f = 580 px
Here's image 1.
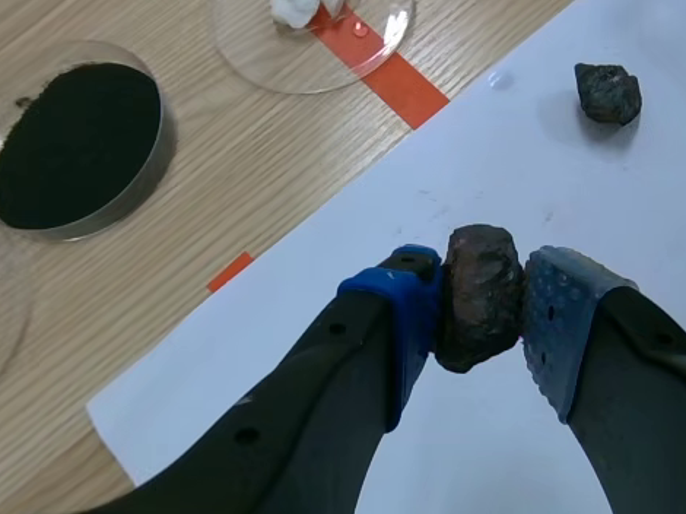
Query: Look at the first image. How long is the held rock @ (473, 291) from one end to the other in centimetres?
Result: 3.1
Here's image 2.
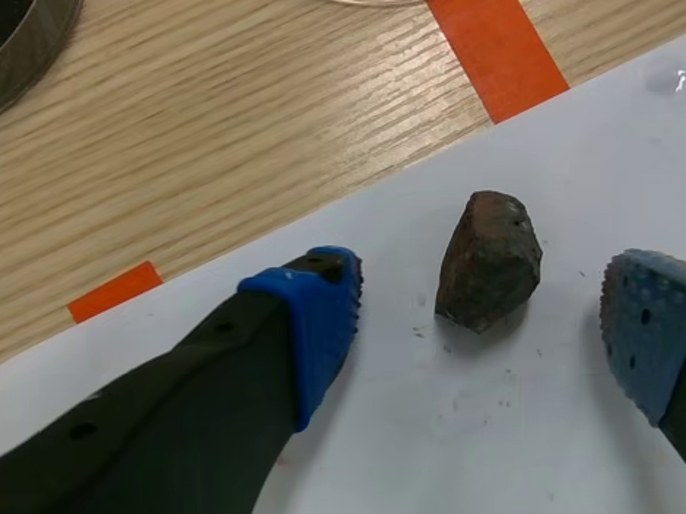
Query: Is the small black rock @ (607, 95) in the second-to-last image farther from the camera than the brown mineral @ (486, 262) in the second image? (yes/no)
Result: yes
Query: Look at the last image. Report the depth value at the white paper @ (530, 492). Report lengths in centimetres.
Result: 11.9
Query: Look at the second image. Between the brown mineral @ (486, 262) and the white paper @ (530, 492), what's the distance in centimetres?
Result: 5.0
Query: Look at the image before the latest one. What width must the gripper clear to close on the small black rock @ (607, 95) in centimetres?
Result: 2.5
